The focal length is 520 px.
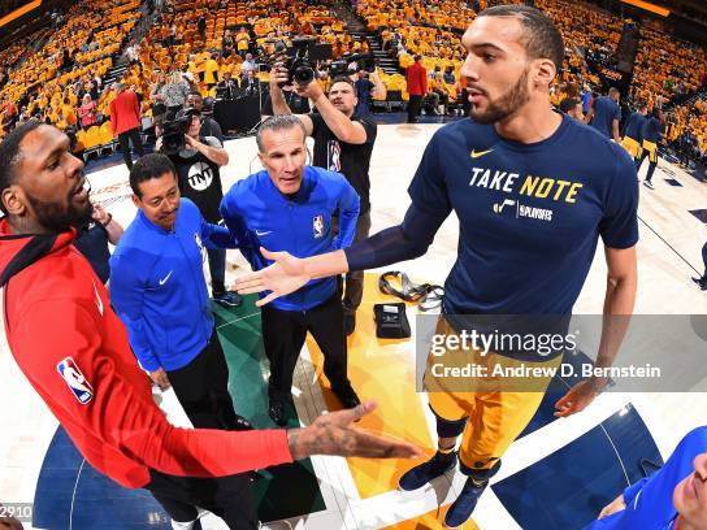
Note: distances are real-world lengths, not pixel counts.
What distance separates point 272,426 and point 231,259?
7.75ft

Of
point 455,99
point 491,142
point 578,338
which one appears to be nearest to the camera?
point 491,142

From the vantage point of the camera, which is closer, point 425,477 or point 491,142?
point 491,142

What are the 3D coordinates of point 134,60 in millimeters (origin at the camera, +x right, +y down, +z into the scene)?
(-5207, -4865, 12253)

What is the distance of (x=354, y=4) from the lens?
1703cm

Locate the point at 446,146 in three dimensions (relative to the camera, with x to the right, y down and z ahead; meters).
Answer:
(0.33, -0.43, 1.86)

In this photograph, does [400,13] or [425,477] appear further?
[400,13]

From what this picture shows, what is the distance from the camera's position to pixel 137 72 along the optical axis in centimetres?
1144

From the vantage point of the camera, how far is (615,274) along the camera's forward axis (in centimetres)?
194

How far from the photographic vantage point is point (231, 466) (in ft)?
4.73

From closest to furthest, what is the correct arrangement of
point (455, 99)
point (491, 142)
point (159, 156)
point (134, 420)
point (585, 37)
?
point (134, 420)
point (491, 142)
point (159, 156)
point (455, 99)
point (585, 37)

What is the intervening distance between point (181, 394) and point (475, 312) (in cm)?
164

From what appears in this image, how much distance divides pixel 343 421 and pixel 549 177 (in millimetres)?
1016

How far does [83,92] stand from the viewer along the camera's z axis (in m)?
10.2

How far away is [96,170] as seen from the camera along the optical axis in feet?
25.3

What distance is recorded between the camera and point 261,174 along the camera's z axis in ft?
8.94

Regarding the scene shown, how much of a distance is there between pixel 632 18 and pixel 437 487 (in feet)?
74.8

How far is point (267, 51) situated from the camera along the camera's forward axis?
12.3 metres

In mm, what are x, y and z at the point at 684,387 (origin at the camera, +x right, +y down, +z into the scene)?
(2385, 886, 3791)

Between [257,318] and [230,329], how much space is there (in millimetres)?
244

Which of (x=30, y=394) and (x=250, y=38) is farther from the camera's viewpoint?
(x=250, y=38)

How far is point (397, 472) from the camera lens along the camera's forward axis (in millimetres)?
3093

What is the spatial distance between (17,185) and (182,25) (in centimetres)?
1540
